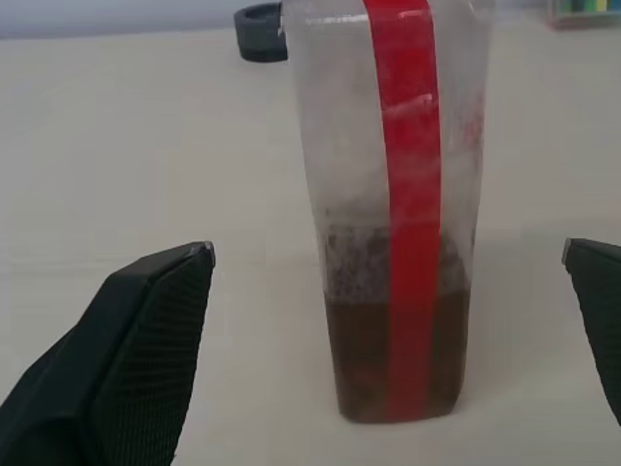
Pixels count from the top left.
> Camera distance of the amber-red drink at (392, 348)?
approximately 0.158 metres
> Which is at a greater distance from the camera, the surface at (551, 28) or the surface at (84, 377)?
the surface at (551, 28)
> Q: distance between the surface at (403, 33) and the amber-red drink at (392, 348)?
approximately 0.091 metres
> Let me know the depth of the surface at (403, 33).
approximately 0.109 metres
